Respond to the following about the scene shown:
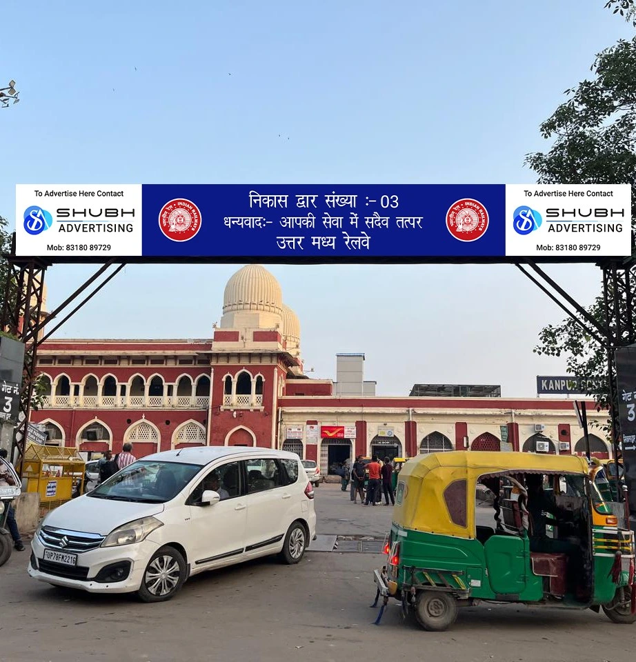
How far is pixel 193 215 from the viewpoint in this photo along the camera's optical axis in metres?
12.3

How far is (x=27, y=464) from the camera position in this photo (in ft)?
44.4

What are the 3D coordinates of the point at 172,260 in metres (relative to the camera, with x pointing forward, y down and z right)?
(12.48, -1.32, -2.73)

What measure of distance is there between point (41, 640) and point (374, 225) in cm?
870

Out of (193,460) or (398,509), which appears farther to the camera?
(193,460)

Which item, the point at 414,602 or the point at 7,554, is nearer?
the point at 414,602

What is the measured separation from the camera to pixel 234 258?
12.3 metres

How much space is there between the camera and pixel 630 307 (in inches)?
451

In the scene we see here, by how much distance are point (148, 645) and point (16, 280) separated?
8.94 meters

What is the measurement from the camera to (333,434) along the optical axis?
1684 inches

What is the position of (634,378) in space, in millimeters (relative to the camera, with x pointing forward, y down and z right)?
(9695, 686, 4602)

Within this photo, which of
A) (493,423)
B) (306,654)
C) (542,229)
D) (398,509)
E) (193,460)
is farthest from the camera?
(493,423)

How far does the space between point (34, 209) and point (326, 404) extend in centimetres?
3253

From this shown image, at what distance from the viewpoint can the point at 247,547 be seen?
837 centimetres

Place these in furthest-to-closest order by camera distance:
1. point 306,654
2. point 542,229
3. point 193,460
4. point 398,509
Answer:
point 542,229 > point 193,460 > point 398,509 > point 306,654

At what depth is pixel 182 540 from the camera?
7.28 m

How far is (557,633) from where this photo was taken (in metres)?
6.18

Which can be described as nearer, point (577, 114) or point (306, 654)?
point (306, 654)

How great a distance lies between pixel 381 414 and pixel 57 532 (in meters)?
36.5

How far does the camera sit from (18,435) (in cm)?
1246

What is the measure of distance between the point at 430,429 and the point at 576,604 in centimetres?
3664

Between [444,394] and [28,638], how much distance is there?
45057 millimetres

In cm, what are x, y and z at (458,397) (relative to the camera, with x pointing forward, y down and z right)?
(4300, 429, 904)
